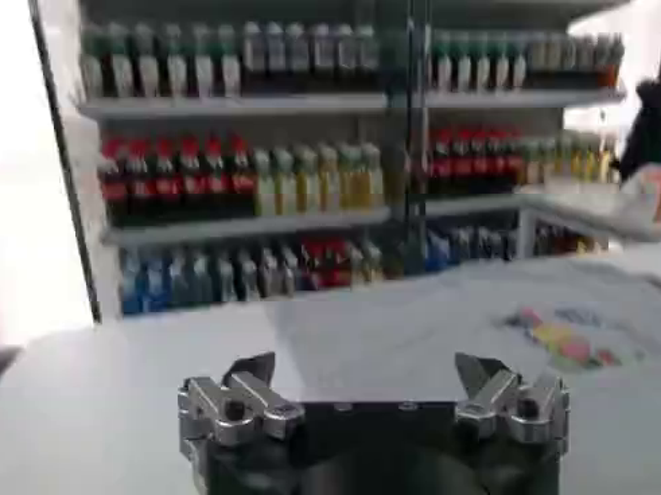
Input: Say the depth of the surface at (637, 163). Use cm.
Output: Around 145.2 cm.
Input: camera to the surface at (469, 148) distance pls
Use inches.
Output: 60.9 in, roughly.
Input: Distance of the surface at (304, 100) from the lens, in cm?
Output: Around 132.3 cm.
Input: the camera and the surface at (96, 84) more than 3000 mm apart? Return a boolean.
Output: false
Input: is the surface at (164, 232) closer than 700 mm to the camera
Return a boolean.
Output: false
